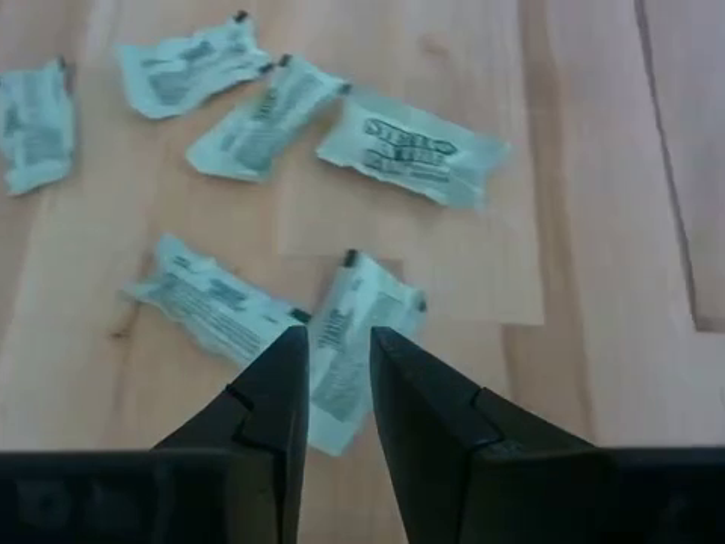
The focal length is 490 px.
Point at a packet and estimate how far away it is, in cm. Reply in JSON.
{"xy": [390, 141], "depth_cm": 17.1}
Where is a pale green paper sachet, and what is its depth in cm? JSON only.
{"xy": [35, 121], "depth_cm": 18.8}
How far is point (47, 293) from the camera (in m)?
0.169
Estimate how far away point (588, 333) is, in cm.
15.0
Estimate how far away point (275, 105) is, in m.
0.179
